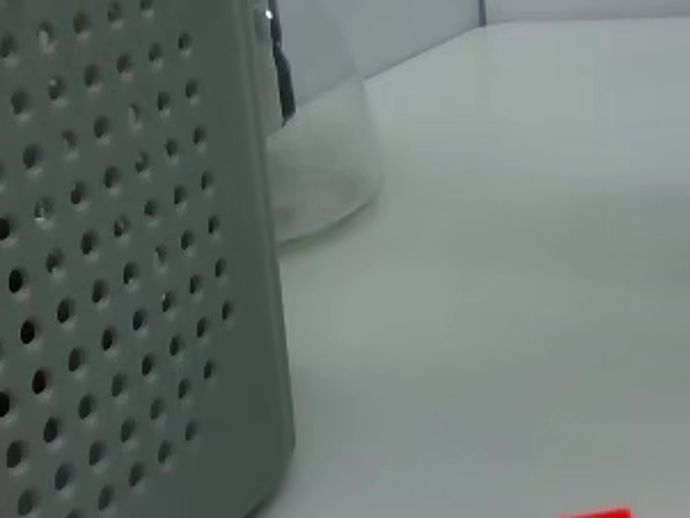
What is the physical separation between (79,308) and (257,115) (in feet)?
0.243

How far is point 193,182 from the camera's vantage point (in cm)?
30.0

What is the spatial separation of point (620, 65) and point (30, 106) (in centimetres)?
54.8

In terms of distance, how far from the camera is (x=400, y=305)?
0.472m

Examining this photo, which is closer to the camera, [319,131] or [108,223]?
[108,223]

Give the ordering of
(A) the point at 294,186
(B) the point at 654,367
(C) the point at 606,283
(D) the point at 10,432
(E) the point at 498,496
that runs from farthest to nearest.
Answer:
(A) the point at 294,186, (C) the point at 606,283, (B) the point at 654,367, (E) the point at 498,496, (D) the point at 10,432

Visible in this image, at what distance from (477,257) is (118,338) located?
0.244m

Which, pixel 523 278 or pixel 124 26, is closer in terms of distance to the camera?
pixel 124 26

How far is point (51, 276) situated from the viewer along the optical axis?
26.3 centimetres

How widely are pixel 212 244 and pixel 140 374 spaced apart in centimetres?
3.6

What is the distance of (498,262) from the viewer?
19.59 inches

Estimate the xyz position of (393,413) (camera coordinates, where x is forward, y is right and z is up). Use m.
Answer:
(0.395, 0.014, -0.044)

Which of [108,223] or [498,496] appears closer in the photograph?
[108,223]

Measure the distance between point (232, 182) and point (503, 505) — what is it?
0.104 m

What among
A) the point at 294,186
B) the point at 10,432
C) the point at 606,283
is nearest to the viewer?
the point at 10,432

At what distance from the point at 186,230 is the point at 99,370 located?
0.039 m

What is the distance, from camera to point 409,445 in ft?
1.233

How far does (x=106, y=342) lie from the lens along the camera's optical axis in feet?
0.921

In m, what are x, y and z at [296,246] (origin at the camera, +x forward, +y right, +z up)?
(0.540, -0.019, 0.005)

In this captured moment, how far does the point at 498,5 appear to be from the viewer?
913 mm

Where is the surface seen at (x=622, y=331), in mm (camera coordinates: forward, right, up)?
(428, 85, -22)

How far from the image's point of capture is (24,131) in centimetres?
25.4

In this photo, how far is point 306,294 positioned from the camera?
492 mm
